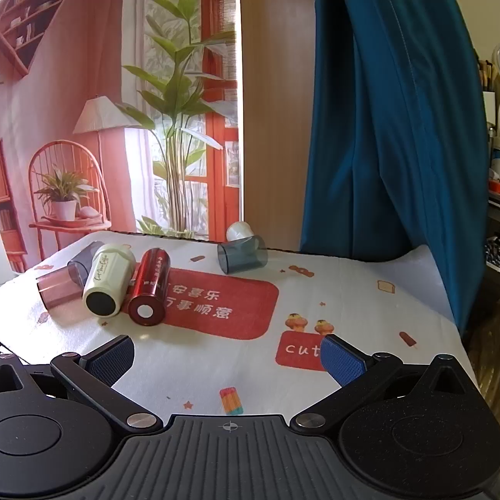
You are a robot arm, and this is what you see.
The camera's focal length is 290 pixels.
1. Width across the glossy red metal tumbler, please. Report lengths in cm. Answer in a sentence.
To fit around the glossy red metal tumbler, the fingers should spread 6.0 cm.
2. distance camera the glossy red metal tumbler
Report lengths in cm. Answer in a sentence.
The estimated depth of the glossy red metal tumbler from the camera is 44.2 cm.
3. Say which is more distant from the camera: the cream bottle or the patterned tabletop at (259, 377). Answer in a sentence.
As for the cream bottle and the patterned tabletop, the farther away is the cream bottle.
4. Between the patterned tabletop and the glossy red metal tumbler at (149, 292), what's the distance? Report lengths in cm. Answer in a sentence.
The actual distance between the patterned tabletop and the glossy red metal tumbler is close to 21.6 cm.
